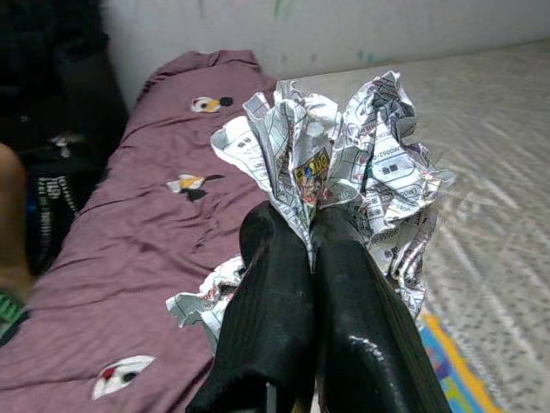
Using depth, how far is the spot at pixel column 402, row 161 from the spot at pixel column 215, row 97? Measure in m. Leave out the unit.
1.118
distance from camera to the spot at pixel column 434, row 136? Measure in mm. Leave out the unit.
854
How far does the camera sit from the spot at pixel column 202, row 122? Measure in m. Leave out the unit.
1.014
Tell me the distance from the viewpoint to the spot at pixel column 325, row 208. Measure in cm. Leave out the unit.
10.0
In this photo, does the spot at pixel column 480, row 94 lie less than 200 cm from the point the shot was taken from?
Yes
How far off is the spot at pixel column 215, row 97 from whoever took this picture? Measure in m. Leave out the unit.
1.149
